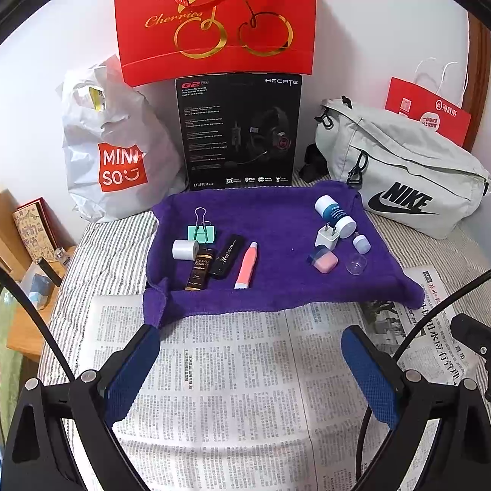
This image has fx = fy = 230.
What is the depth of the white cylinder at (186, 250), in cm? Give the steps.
Physical size ≈ 3.7 cm
Edges: (172, 249), (198, 251)
Apparent size = √((198 - 172)² + (251 - 249)²) = 26 px
Depth = focal length × physical size / apparent size = 230 × 3.7 / 26 = 32.7 cm
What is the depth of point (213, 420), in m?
0.194
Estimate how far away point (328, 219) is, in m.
0.357
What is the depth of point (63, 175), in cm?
44.0
